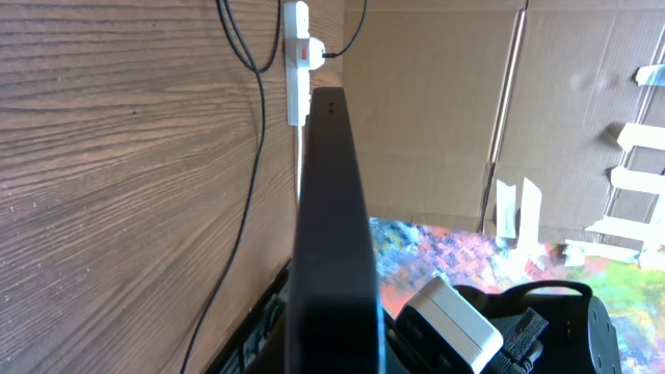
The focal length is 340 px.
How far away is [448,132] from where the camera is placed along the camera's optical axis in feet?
3.118

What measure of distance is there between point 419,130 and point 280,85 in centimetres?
51.9

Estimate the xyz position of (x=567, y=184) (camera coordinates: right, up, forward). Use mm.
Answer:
(653, 10, 932)

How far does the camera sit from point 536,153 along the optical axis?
92.2 cm

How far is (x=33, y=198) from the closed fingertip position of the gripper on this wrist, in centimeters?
24.1

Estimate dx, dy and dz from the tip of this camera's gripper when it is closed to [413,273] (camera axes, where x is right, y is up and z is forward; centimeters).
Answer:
(26.8, -25.4, 103.3)

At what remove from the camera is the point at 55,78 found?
229 millimetres

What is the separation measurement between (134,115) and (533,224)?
1.050m

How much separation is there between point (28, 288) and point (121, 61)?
0.182 m

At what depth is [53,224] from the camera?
0.240 m

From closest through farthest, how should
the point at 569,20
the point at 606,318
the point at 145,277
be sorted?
the point at 606,318, the point at 145,277, the point at 569,20

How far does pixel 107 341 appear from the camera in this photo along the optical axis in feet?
0.969

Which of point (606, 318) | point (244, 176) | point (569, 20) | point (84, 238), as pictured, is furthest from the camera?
point (569, 20)

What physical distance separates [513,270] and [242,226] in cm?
91.2

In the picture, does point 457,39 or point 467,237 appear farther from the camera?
point 467,237

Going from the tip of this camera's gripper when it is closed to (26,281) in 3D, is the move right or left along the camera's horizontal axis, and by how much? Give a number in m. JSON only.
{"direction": "left", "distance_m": 0.207}

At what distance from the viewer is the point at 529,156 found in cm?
92.8

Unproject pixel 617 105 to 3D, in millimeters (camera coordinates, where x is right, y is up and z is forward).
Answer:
(716, 207, 840)

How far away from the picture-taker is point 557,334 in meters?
0.210

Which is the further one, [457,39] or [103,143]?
[457,39]

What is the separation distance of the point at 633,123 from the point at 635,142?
0.053m

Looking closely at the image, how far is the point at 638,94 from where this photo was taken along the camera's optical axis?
0.823 metres

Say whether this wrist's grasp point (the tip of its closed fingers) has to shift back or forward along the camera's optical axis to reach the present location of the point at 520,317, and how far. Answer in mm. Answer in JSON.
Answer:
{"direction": "forward", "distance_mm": 80}

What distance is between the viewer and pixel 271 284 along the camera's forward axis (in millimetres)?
638

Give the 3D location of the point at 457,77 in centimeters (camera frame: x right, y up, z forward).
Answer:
(33.2, 29.5, 89.8)

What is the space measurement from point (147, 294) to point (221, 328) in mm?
178

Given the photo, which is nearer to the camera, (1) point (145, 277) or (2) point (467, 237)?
(1) point (145, 277)
